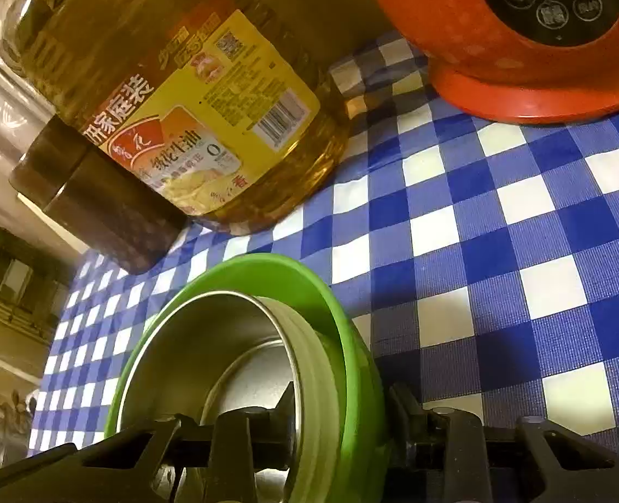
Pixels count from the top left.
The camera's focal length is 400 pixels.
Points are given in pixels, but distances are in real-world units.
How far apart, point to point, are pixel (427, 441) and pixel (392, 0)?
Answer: About 0.231 m apart.
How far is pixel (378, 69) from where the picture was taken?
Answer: Estimated at 0.360 m.
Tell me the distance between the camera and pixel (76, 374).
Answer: That's 0.426 m.
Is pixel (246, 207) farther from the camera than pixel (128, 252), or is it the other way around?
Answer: That would be pixel (128, 252).
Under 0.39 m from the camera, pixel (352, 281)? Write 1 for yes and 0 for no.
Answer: 1
